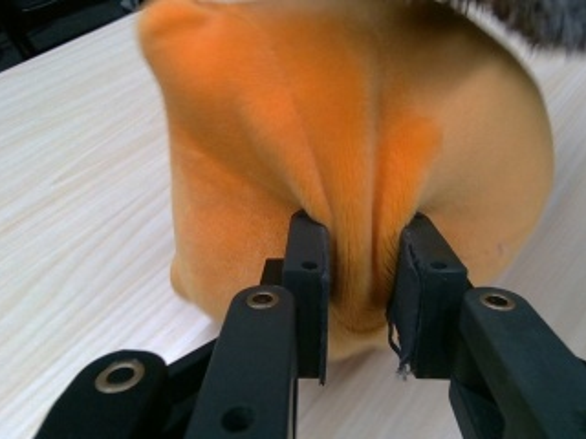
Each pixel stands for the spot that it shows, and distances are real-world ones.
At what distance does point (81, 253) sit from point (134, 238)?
28mm

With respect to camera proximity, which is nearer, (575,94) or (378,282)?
(378,282)

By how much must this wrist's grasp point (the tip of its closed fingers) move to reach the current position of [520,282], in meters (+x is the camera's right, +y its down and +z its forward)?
(0.089, 0.022, 0.067)

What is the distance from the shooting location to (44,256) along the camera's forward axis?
8.71 inches

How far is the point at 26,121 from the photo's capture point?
30.7cm

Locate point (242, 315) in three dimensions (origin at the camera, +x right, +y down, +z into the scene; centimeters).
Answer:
(-0.8, 1.6, 6.7)

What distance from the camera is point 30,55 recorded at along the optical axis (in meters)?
1.168

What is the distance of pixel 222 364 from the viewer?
0.184ft

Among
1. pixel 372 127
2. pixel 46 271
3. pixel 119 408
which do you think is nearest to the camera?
pixel 119 408

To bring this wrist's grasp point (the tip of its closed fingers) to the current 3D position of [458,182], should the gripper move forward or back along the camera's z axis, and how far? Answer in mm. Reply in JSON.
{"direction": "back", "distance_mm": 18}

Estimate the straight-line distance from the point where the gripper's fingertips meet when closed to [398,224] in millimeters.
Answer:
25

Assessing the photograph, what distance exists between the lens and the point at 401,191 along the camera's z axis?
0.284 feet

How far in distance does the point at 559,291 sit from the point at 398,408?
94 mm

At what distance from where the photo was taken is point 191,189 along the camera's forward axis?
0.339ft

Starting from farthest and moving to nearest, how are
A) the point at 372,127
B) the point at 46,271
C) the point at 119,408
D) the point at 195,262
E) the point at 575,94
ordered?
the point at 575,94 → the point at 46,271 → the point at 195,262 → the point at 372,127 → the point at 119,408

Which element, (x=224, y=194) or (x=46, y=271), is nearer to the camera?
(x=224, y=194)

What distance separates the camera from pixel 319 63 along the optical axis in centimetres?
9.5

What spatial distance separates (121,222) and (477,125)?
0.199 m

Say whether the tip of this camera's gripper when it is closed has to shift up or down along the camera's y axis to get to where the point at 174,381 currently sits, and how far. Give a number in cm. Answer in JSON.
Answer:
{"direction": "down", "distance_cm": 1.8}

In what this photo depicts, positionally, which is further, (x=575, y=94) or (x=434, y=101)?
(x=575, y=94)

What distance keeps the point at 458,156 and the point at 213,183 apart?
2.35 inches

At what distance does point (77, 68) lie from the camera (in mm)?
351

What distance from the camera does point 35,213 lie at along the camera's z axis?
24.3 centimetres

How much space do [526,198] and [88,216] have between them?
0.734 feet

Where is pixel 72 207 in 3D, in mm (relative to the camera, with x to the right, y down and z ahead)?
(-129, -7, 242)

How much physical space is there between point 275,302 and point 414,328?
0.028 meters

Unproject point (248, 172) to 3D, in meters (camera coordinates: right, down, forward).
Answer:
(-0.011, -0.011, 0.097)
